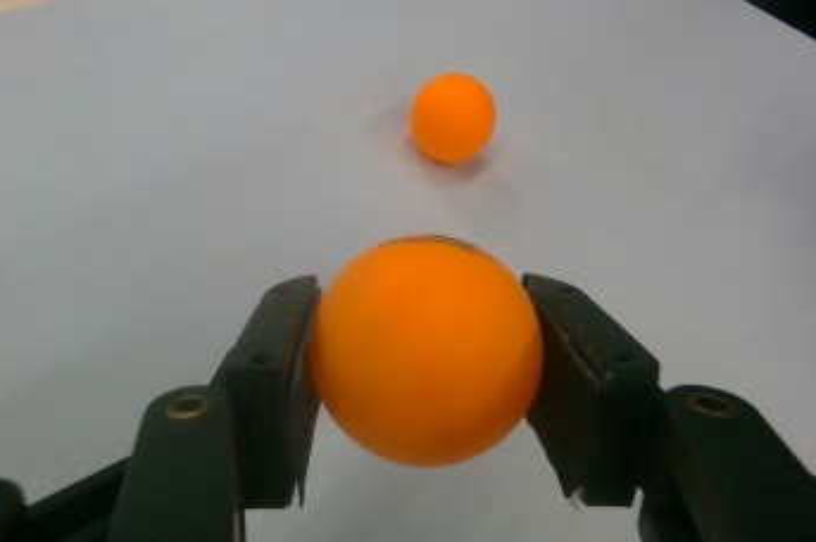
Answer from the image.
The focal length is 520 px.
Where along the depth axis is the orange ball at pixel [427, 350], counting from the camera?
A. 23.5 centimetres B. 7.2 centimetres C. 13.0 centimetres
B
How much jaw opening does the orange ball at pixel [427, 350] require?
A. 6.4 centimetres B. 3.7 centimetres C. 2.1 centimetres D. 11.2 centimetres
B
